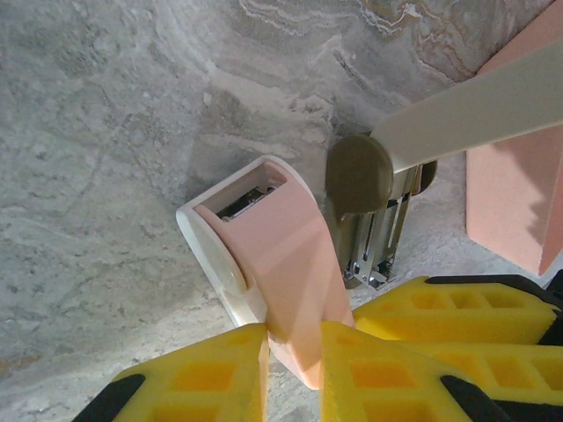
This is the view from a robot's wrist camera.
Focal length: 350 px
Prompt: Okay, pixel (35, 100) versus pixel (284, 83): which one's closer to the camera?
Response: pixel (35, 100)

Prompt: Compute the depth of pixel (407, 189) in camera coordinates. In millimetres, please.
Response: about 118 mm

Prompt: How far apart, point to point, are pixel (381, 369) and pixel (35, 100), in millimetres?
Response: about 85 mm

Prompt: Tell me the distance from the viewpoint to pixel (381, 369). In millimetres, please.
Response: about 69 mm

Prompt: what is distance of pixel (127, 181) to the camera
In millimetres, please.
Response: about 79 mm

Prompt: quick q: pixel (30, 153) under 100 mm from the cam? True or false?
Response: true

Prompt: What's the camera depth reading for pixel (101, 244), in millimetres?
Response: about 81 mm

